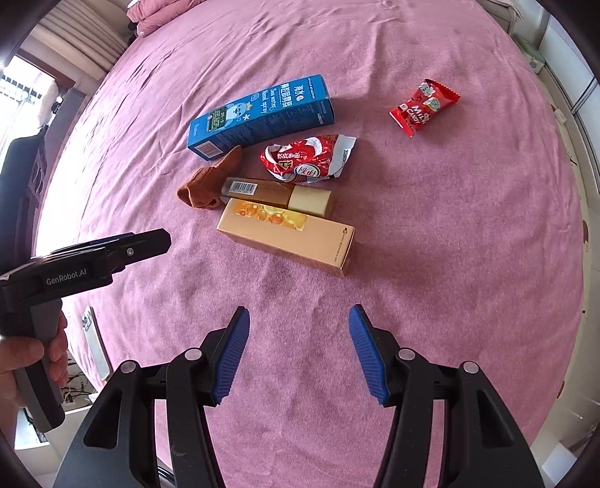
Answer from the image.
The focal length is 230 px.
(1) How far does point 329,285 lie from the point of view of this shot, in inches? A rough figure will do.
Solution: 8 inches
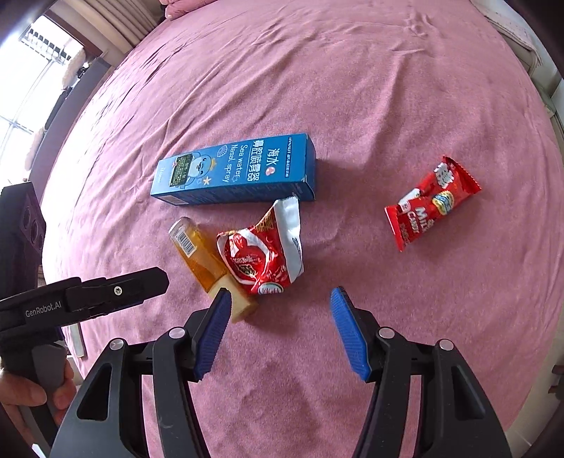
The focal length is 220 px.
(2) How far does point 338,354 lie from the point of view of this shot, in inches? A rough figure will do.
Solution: 6 inches
